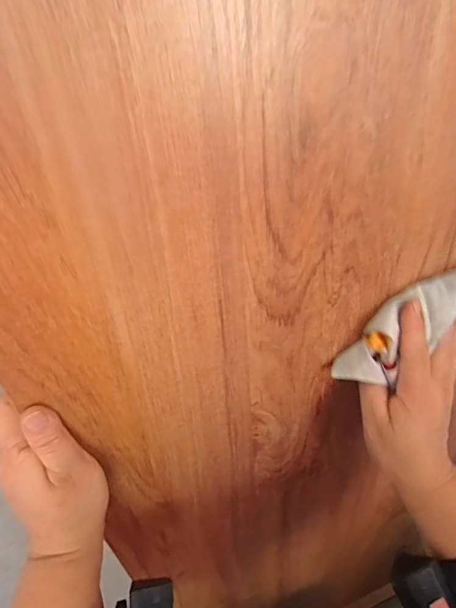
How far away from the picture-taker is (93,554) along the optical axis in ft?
0.86

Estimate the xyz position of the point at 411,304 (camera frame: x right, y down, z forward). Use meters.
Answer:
(0.129, 0.001, 0.288)

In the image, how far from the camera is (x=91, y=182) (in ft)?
0.61

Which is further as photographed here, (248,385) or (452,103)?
(248,385)

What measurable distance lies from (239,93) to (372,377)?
215 mm

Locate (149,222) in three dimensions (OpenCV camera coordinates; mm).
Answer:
(-38, -39, 207)

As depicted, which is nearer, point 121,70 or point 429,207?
point 121,70

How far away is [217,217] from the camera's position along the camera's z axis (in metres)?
0.22

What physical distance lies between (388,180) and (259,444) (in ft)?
0.77

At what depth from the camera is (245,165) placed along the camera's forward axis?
0.21 meters

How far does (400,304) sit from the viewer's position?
0.29 metres

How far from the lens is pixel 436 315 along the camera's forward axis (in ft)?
0.95

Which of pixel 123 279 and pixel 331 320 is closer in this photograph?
pixel 123 279

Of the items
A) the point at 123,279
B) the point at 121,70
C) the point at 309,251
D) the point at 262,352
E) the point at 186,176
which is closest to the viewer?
the point at 121,70

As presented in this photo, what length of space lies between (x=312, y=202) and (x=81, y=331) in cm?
14.6

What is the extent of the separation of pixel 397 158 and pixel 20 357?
0.23 meters

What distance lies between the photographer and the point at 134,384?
0.27 m

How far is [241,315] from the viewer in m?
0.26

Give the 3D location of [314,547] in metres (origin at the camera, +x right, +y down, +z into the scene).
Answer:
(0.123, 0.346, 0.567)

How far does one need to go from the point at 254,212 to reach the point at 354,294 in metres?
0.11

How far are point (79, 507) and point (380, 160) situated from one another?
0.902 feet

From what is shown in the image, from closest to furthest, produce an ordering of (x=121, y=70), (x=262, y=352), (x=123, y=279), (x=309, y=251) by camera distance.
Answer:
(x=121, y=70)
(x=123, y=279)
(x=309, y=251)
(x=262, y=352)

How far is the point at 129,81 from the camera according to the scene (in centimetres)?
17.0
